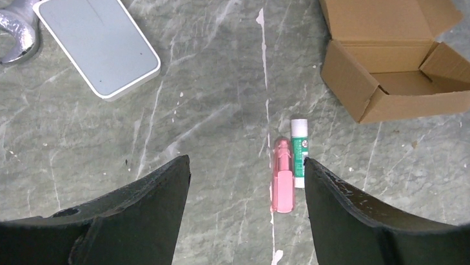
Prompt: If this photo were placed immediately to the right of another photo, would the paper box seen at (396, 75) be closer to the join than to this photo's outer edge?
Response: no

Prompt: After a quarter turn to the right, which edge would the paper box seen at (396, 75) be closer to, the top or bottom?
Response: bottom

